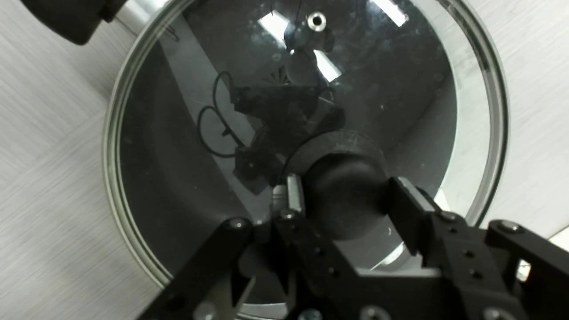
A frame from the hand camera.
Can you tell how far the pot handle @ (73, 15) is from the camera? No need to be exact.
Approx. 15 centimetres

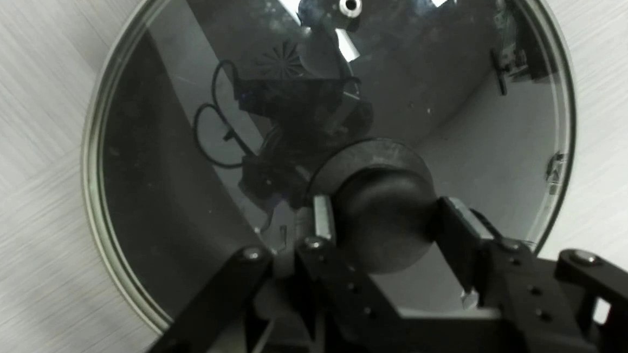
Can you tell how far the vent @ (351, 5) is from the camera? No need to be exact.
Approx. 20 centimetres

